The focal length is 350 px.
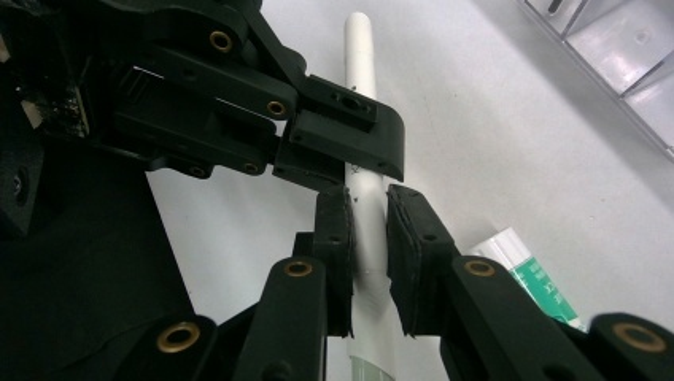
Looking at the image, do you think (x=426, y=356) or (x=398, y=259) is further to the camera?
(x=426, y=356)

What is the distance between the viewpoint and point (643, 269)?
5.81 inches

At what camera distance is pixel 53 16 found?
7.5 centimetres

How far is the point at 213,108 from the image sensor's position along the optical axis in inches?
4.79

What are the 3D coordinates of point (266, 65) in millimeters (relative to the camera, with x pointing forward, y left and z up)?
(96, 19, 34)

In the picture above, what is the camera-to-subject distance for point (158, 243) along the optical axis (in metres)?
0.216

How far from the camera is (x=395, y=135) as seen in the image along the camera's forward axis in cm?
11.4

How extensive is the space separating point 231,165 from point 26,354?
0.217 meters

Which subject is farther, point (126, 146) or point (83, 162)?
point (83, 162)

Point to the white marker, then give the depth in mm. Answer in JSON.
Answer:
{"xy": [369, 216], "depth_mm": 91}

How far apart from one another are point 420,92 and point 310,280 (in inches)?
5.94

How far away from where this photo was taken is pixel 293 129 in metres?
0.104

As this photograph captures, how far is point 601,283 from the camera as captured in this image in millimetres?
150

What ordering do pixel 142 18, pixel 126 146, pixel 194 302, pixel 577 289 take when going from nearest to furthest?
pixel 142 18 → pixel 126 146 → pixel 577 289 → pixel 194 302

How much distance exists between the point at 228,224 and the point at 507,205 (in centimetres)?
14.7

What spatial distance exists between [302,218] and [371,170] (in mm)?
93

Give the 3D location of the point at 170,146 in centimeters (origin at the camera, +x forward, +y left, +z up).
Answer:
(11.8, 5.6, 1.5)

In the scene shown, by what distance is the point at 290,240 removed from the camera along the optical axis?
18.6 cm
